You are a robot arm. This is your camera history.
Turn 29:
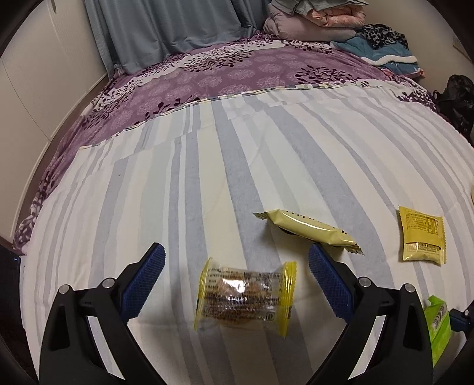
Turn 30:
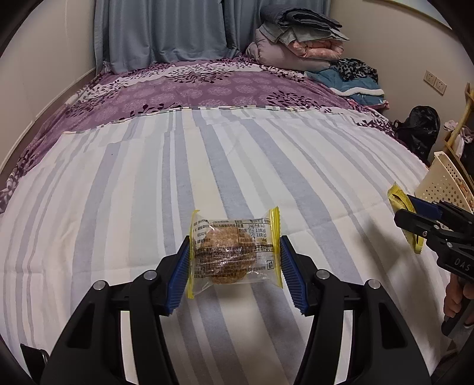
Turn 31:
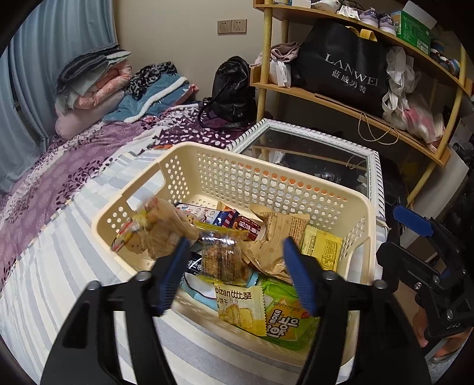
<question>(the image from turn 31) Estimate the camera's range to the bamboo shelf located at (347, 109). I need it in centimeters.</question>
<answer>45cm</answer>
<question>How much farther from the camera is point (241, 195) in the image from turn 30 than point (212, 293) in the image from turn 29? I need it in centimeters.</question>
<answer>11cm</answer>
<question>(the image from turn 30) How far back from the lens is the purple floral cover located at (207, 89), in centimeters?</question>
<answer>64cm</answer>
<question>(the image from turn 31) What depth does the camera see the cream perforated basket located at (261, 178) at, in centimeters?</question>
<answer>24cm</answer>
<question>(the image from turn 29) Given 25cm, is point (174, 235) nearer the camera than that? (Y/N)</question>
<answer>Y</answer>
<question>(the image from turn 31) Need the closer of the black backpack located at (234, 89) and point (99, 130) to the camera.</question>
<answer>the black backpack located at (234, 89)</answer>
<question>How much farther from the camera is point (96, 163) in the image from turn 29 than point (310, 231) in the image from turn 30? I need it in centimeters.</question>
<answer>18cm</answer>
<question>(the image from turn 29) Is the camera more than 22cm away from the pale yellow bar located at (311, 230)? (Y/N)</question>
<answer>N</answer>
